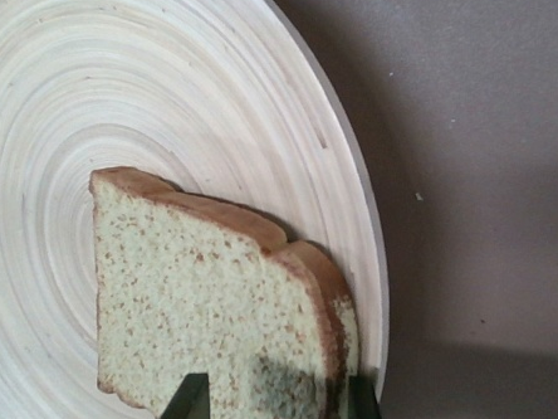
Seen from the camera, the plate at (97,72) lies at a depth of 24.1 cm.
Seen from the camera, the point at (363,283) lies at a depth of 16.8 cm.
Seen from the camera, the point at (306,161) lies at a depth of 18.0 cm.
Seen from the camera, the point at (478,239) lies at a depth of 17.6 cm.
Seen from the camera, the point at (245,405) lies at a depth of 18.7 cm.
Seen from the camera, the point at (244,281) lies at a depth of 18.1 cm.
